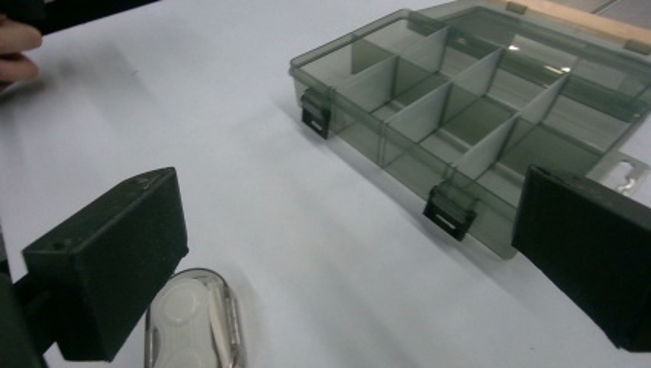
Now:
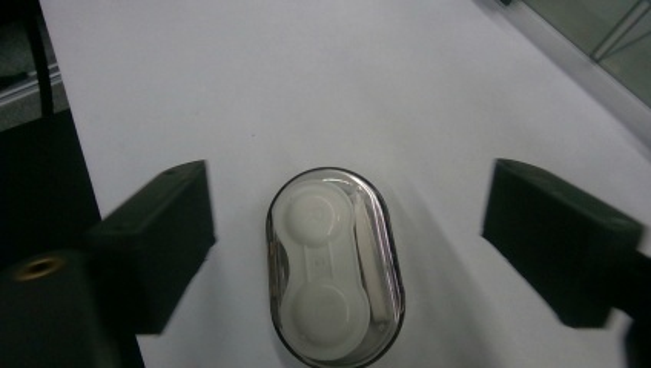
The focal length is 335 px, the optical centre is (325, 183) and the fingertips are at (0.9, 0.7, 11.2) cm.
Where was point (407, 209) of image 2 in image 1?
[245, 289]
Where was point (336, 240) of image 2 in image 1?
[195, 318]
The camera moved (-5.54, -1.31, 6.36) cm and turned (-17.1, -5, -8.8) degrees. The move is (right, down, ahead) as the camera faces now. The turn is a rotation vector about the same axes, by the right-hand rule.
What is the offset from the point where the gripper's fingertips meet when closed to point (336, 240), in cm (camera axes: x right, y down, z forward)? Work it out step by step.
In image 1: (195, 318)
Lens distortion: small
Without the rotation = (195, 318) rotated by (17.1, 5, 8.8) degrees = (224, 193)
Disparity in x = 224 − 336 = -112 px
Pixels from centre = 224 − 325 = -101 px
Depth = (focal length × move right − pixels from centre × move ahead) / disparity = (335 × (-5.54) − (-101) × 6.36) / (-112) = (-1855.9 − (-642.36)) / (-112) = -1213.54 / (-112) = 10.8 cm
Right of the camera = (x − centre x) × depth / focal length = (336 − 325) × 10.8 / 335 = 0.4 cm
Down from the camera = (y − centre y) × depth / focal length = (240 − 183) × 10.8 / 335 = 1.8 cm
Offset = (right, down, depth) − fingertips = (0.4, 1.8, 10.8) − (0.9, 0.7, 11.2) = (-0.5, 1.1, -0.4) cm
Between the fingers? maybe
